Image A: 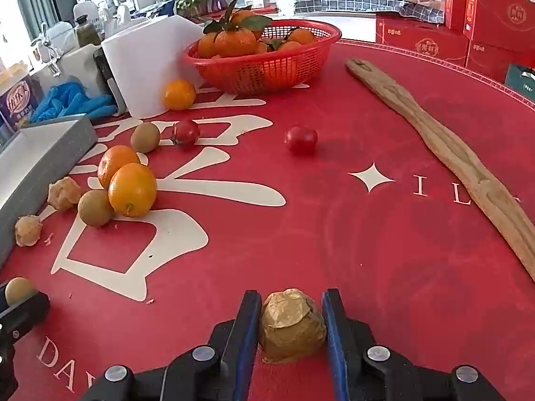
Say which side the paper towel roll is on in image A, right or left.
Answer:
left
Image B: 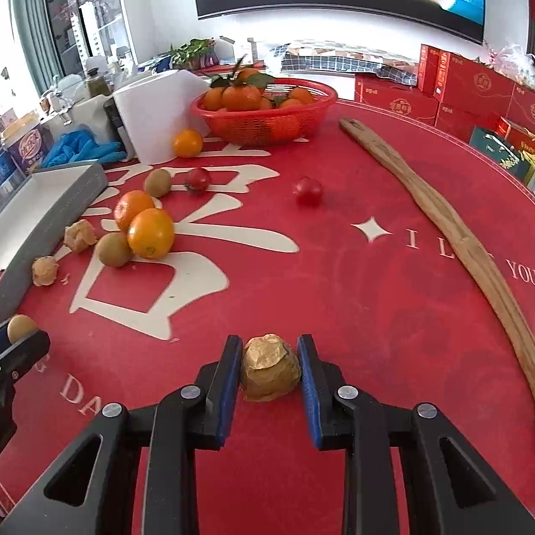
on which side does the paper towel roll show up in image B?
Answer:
left
